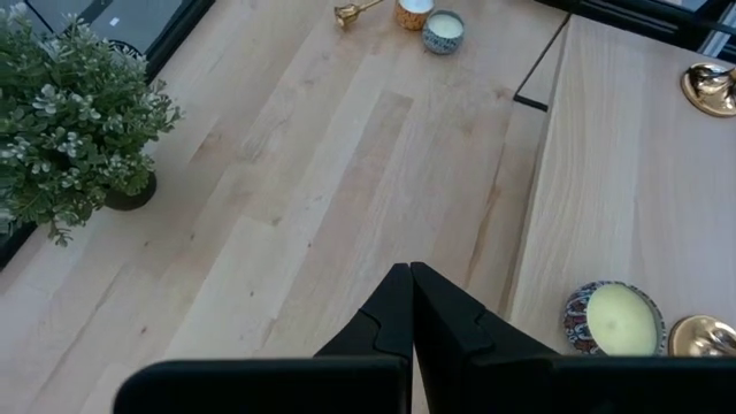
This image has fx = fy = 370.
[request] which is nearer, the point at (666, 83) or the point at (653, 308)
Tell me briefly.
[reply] The point at (653, 308), by the look of it.
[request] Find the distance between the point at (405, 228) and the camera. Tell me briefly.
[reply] Roughly 46 cm.
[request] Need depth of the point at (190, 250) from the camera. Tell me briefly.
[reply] 43 cm from the camera.
